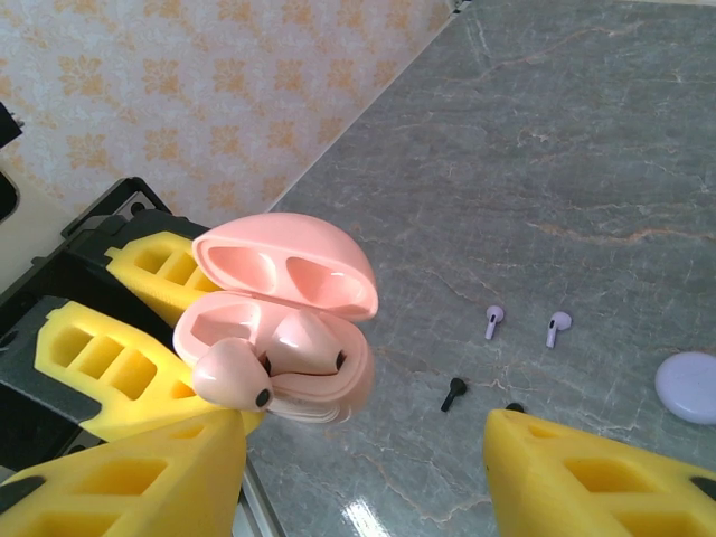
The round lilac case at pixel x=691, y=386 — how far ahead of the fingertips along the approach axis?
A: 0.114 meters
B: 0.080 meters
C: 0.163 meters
C
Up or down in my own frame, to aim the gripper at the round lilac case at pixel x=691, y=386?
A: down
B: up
A
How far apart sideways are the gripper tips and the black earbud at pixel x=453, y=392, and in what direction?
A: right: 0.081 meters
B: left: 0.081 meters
A
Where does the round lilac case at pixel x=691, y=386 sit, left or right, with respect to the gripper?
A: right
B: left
A
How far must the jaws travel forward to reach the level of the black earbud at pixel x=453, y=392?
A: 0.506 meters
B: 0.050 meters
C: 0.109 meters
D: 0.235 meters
D
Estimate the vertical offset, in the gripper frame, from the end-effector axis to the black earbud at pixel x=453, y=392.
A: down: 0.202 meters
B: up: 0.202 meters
A
